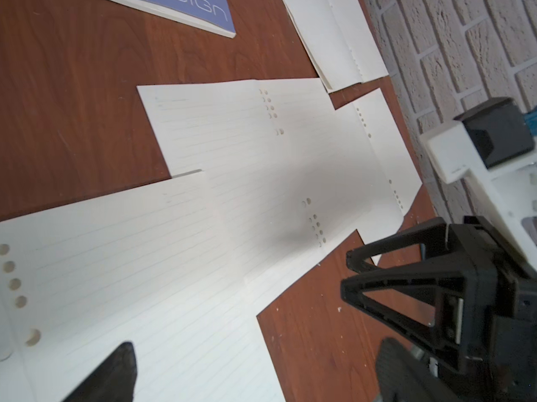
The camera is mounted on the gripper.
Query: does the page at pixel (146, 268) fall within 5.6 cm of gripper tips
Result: no
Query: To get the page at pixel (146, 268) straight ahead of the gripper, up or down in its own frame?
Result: down
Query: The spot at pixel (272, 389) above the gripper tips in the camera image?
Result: no
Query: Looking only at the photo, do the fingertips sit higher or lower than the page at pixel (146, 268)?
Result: lower
